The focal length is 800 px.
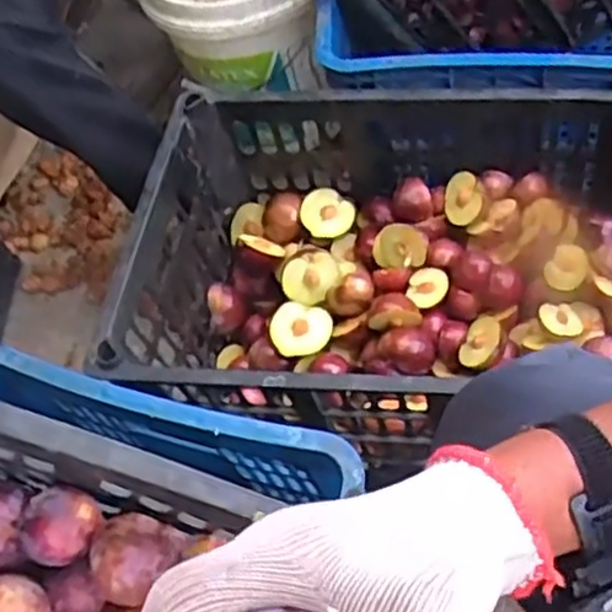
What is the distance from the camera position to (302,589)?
0.911ft

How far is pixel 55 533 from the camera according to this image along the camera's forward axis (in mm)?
498

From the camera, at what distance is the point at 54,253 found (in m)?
1.181

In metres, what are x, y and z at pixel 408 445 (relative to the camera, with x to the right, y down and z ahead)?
(0.099, 0.133, 0.747)

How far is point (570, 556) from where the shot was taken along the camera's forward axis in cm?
31.8

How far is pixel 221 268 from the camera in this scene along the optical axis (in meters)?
0.952

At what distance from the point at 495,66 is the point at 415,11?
159 mm

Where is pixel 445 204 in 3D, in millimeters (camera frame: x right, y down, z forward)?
(151, -108, 847)

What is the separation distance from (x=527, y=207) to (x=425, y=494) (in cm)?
56.4

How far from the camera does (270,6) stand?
3.237ft

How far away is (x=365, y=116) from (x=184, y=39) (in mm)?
324

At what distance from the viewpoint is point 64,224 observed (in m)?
1.205

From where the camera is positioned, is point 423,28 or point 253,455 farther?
point 423,28

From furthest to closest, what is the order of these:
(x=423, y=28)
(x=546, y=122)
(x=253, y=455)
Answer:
(x=423, y=28) → (x=546, y=122) → (x=253, y=455)

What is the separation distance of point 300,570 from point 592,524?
5.19 inches

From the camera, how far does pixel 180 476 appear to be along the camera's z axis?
45.1 centimetres

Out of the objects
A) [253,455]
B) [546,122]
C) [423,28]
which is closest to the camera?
[253,455]

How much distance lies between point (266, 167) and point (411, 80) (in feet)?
0.668

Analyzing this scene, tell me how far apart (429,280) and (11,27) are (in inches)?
18.66

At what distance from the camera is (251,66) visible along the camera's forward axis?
1.046 metres

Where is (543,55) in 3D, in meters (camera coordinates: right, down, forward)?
(0.228, -0.238, 0.751)

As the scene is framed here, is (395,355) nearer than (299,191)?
Yes
